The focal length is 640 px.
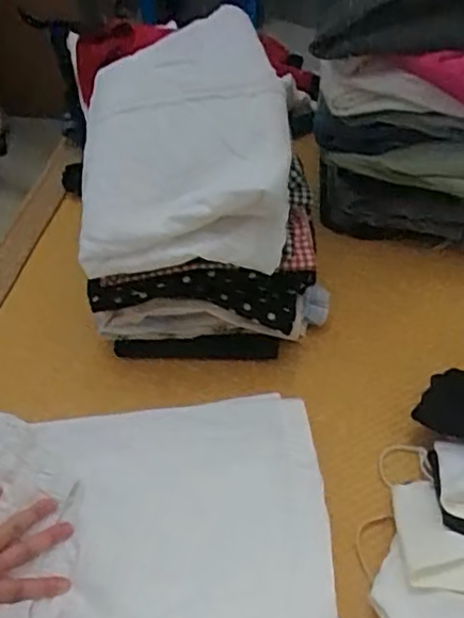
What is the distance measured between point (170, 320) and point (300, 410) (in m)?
0.17

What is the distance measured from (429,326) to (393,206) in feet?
0.54

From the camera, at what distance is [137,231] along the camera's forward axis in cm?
59.5

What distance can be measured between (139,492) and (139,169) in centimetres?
31.1

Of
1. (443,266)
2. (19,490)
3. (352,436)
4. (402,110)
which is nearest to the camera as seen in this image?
(19,490)

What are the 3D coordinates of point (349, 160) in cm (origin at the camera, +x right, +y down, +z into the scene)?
(14.4, -18.1, 79.7)

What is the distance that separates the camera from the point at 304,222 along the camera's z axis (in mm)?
694

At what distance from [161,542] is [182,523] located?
2.6 centimetres

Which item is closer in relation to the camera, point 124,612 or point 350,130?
point 124,612

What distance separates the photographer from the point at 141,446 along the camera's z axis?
24.88 inches

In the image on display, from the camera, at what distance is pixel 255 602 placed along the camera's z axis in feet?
1.69

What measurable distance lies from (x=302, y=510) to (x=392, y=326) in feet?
0.93

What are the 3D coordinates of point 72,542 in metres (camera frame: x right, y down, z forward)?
(-0.150, 0.220, 0.580)

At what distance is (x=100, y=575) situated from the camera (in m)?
0.56

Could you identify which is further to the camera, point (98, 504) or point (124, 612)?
point (98, 504)

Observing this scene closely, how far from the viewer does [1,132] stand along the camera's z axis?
1825mm

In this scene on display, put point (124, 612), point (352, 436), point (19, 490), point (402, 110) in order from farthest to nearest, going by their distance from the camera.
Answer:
point (402, 110), point (352, 436), point (19, 490), point (124, 612)

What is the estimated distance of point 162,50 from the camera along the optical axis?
713 mm

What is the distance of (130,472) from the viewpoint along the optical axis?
2.028 ft

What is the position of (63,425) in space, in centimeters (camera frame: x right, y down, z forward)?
(-17.2, 11.9, 63.9)

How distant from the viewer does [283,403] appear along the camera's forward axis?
642mm

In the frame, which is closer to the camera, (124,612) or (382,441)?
(124,612)

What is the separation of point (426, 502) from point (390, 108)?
1.424ft
